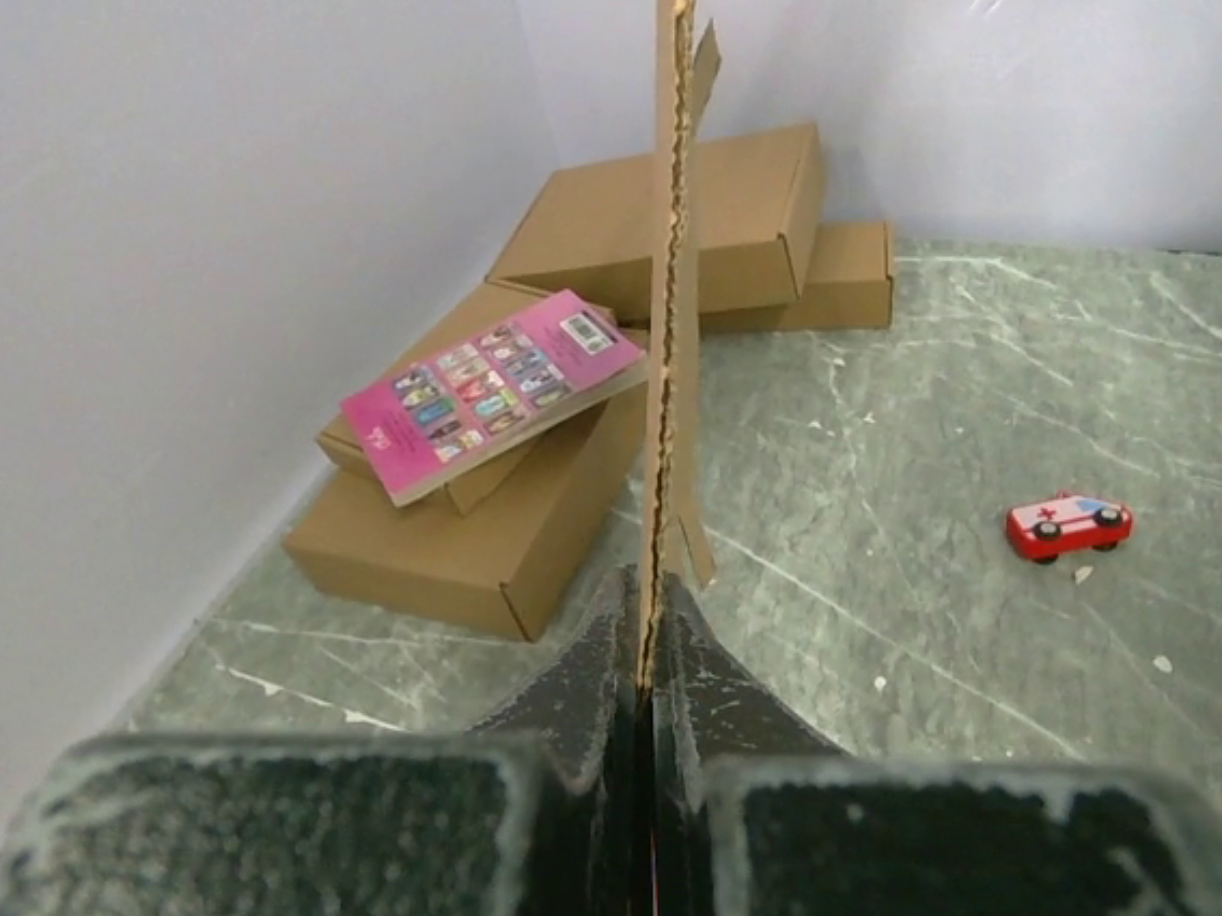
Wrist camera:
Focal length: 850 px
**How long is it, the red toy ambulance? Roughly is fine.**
I'd say 3 inches.

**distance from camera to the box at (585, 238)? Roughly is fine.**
Around 28 inches.

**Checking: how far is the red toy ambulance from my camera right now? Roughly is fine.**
Looks like 21 inches.

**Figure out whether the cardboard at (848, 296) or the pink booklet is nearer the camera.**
The pink booklet is in front.

